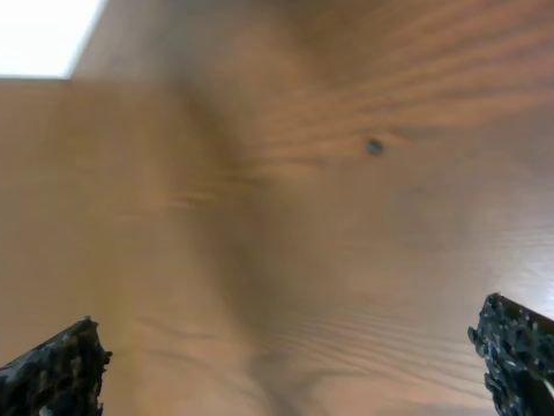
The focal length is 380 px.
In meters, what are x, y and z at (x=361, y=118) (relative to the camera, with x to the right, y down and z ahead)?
(0.062, -0.065, 0.273)

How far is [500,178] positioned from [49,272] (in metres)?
0.85

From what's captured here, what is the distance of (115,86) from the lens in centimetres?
60.5

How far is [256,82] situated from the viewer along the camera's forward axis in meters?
0.35

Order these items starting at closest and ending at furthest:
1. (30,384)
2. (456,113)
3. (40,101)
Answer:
1. (30,384)
2. (456,113)
3. (40,101)

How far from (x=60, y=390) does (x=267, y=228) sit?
0.30m

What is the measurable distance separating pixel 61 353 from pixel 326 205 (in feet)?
0.83

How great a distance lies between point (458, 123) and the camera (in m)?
0.22

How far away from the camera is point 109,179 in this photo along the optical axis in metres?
0.72

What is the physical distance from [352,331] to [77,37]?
69.8 cm

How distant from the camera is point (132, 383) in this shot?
0.87 m

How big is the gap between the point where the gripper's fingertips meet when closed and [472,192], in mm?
181

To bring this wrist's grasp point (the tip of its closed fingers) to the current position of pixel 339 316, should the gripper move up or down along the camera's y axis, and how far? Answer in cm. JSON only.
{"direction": "down", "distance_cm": 6.0}

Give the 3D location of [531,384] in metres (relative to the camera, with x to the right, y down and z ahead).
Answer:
(0.055, 0.038, 0.080)

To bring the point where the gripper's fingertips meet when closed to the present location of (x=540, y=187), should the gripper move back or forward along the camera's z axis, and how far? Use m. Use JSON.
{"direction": "forward", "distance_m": 0.103}

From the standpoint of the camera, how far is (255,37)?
340 mm

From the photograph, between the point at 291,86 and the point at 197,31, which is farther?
the point at 197,31

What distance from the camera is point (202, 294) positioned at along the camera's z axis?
1.690ft

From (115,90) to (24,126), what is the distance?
0.31 metres

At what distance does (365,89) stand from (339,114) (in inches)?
1.13

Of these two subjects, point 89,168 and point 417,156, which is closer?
point 417,156

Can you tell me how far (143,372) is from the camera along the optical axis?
0.79 metres

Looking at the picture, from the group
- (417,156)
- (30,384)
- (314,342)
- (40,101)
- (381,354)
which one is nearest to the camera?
(30,384)

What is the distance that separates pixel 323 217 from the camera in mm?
320

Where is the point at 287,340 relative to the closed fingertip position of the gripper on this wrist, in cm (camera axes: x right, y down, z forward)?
(1.2, 10.4, 29.7)

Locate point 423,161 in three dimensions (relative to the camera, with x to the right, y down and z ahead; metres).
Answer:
(0.096, -0.031, 0.245)

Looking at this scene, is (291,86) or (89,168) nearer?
(291,86)
